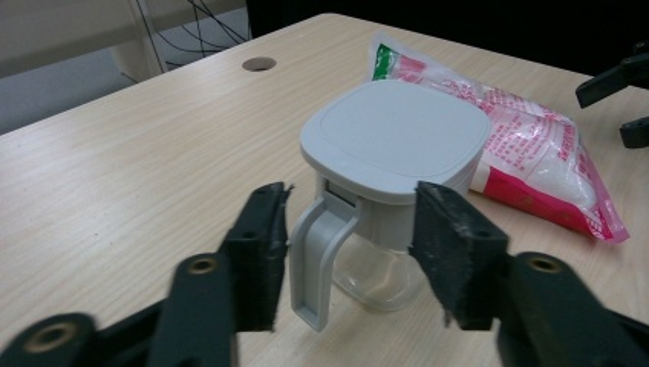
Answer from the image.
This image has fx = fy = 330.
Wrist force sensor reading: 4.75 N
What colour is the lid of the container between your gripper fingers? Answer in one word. Grey
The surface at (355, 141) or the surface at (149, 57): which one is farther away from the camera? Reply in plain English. The surface at (149, 57) sits farther back.
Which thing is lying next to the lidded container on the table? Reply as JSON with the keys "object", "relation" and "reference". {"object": "plastic package", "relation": "next to", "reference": "lidded container"}
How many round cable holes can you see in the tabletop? Just one
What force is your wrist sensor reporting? 4.75 N
